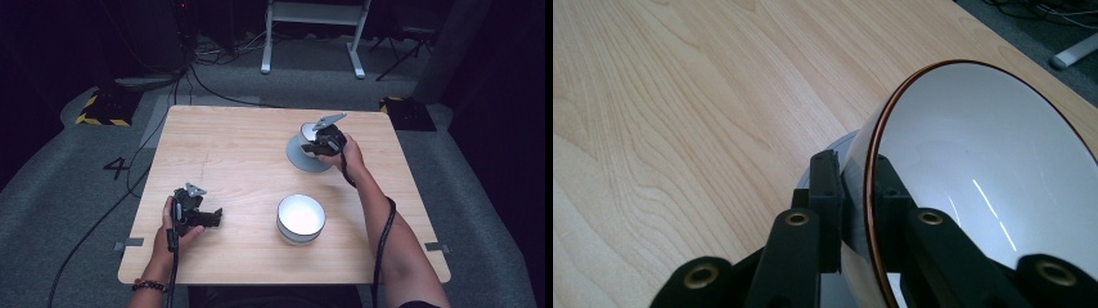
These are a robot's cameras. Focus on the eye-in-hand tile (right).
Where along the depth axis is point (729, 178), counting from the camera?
17.9 cm

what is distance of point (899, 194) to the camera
7.5 cm

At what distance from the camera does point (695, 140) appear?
19.0 cm

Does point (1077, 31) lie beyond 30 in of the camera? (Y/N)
Y

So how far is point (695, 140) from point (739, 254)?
8.4 cm

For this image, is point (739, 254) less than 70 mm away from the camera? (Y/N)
N

